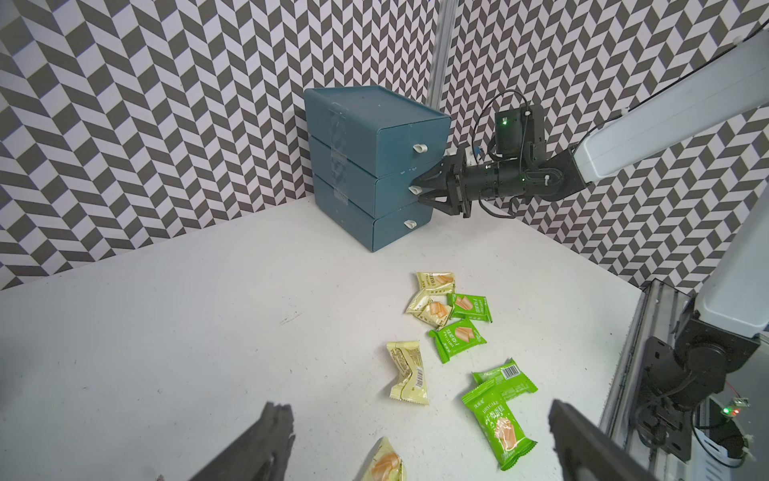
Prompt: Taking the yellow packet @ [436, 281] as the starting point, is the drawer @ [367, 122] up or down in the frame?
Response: up

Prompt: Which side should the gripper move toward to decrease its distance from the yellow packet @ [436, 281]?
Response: right

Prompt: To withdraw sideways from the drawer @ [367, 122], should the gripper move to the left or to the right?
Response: right

